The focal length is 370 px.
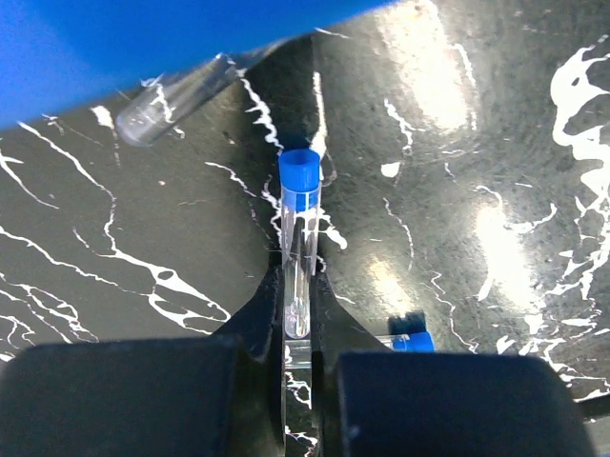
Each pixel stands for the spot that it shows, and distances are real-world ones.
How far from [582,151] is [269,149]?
101 millimetres

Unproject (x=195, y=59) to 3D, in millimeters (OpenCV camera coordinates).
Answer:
(-29, -46, 98)

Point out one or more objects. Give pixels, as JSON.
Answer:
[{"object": "smooth blue bin", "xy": [115, 39]}]

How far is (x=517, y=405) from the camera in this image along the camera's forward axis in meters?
0.031

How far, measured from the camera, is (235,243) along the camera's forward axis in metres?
0.141

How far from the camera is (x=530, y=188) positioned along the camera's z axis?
0.127m

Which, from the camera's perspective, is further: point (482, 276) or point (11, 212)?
point (482, 276)

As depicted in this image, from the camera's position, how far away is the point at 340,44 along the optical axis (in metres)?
0.099

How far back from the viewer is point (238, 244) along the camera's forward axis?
14.1 centimetres

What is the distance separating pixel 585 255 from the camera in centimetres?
14.5

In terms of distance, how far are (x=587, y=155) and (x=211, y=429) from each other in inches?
5.43

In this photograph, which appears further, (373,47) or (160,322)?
(160,322)

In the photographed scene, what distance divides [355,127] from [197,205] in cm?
6.0

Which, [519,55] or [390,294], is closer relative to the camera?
[519,55]

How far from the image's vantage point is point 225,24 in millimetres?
93

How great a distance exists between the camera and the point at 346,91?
10.7cm

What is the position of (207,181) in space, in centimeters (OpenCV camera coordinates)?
(-3.3, -1.7, 12.4)

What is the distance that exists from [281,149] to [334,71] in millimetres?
28
